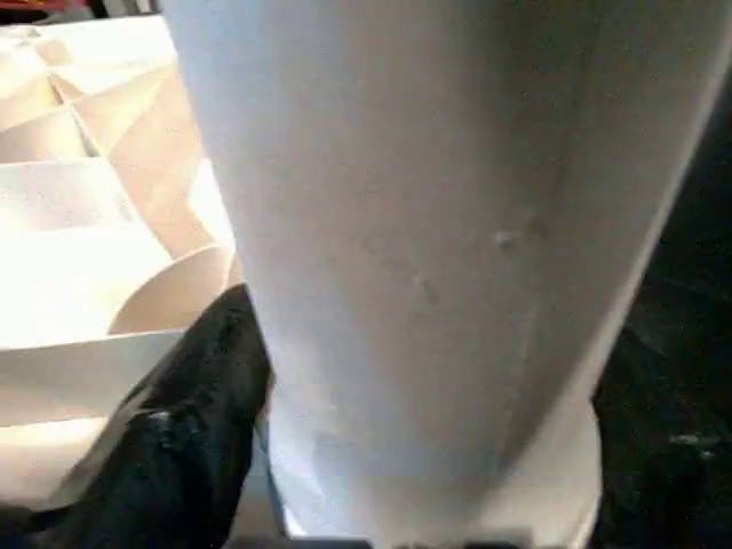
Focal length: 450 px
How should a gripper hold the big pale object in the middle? Grip it gently and evenly from both sides so its surface isn't dented or creased.
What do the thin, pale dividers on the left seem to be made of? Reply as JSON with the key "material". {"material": "card or thin plastic"}
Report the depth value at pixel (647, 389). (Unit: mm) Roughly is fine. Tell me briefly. It's roughly 68 mm from the lens.
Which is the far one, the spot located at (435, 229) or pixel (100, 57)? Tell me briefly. Looks like pixel (100, 57).
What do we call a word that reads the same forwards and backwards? It is called a palindrome.
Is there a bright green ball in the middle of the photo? No, there is no green ball in the middle of the photo.
